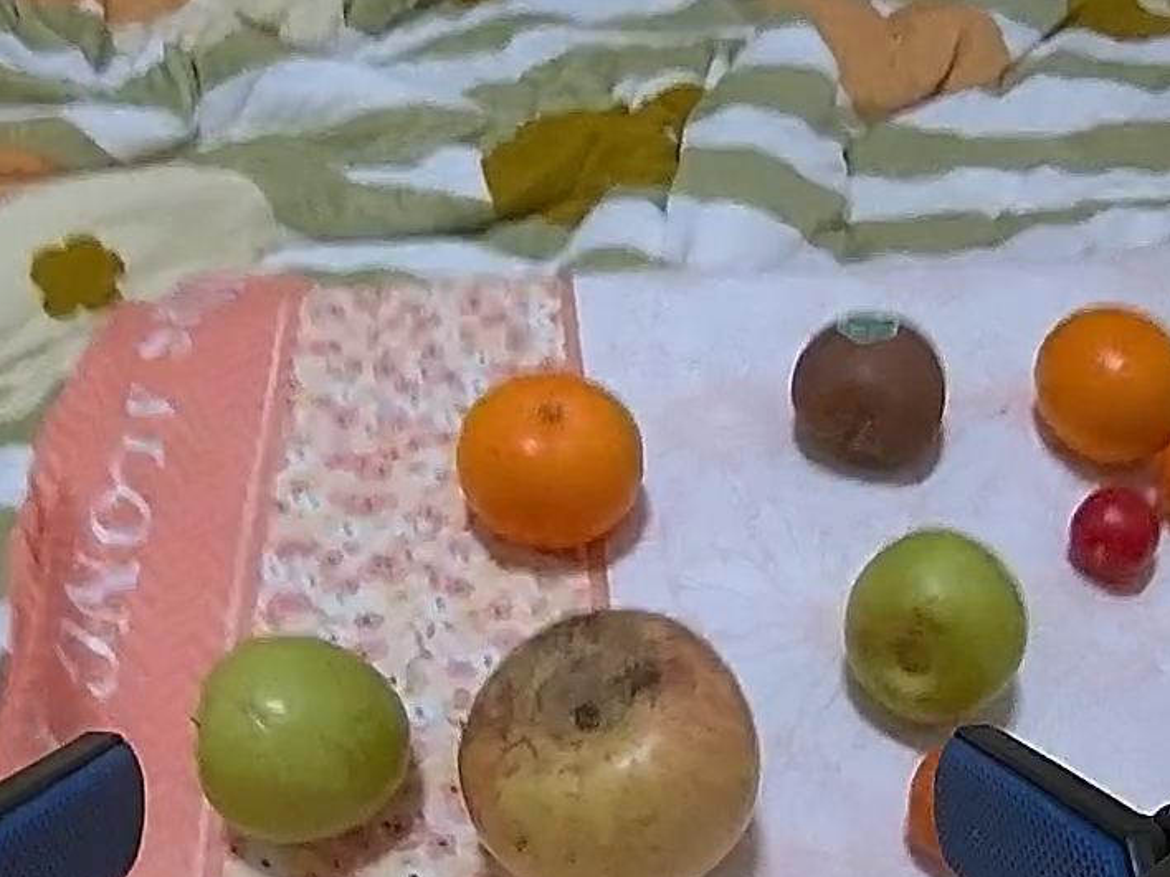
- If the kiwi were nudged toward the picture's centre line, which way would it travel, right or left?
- left
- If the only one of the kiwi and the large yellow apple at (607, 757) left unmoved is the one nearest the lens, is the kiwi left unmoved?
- no
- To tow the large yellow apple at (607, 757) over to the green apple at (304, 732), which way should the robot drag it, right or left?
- left
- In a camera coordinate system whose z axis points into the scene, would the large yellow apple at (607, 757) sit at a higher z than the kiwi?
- no
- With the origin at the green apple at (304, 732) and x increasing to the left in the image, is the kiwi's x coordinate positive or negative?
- negative
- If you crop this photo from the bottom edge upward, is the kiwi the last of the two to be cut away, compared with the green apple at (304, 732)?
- yes
